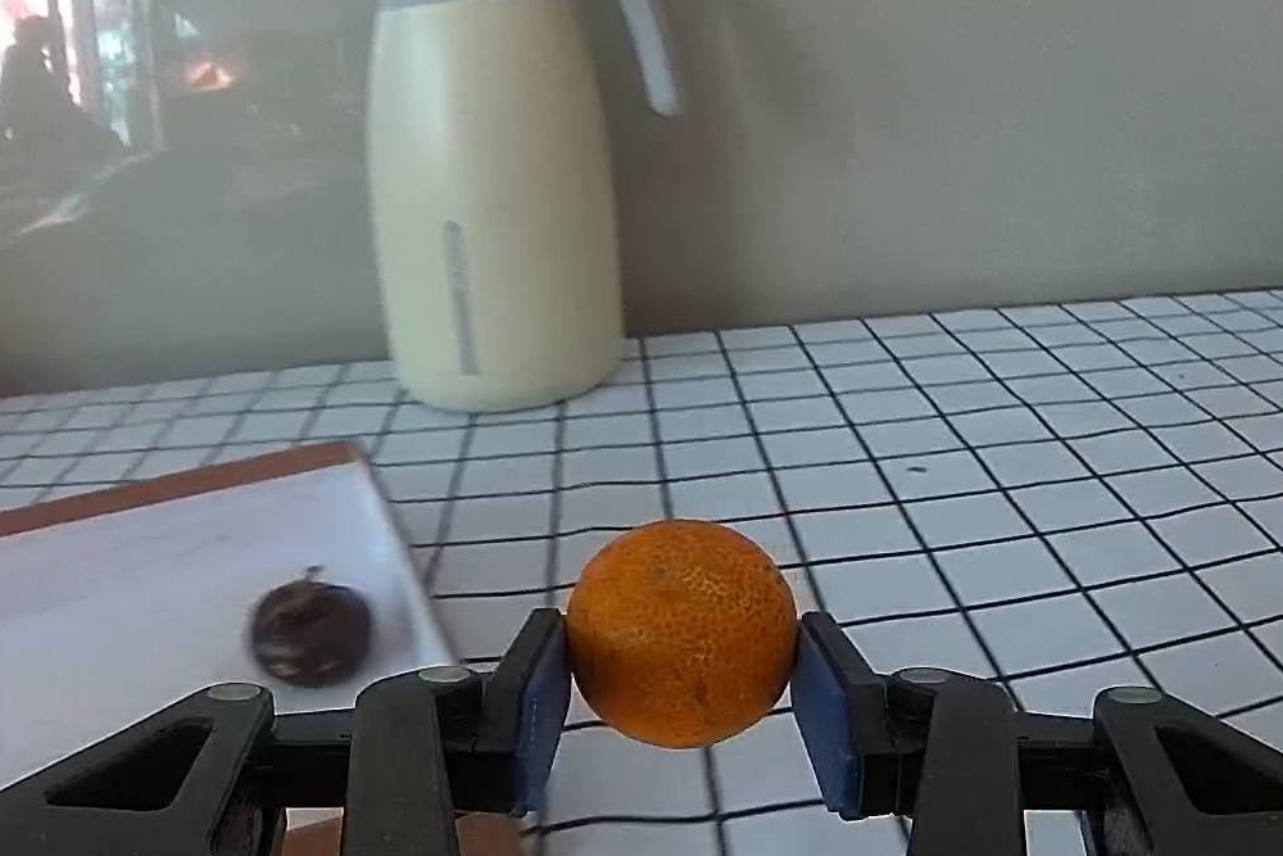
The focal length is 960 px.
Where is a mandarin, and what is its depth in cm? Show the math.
Pixel: (680, 614)
Endpoints: (681, 520), (681, 747)
Apparent size = 747 - 520 = 227 px
Real size ≈ 3.5 cm
Distance = focal length × real size / apparent size = 960 × 3.5 / 227 = 14.8 cm
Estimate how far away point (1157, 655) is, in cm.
28.3
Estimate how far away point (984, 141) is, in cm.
61.9
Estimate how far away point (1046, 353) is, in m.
0.54
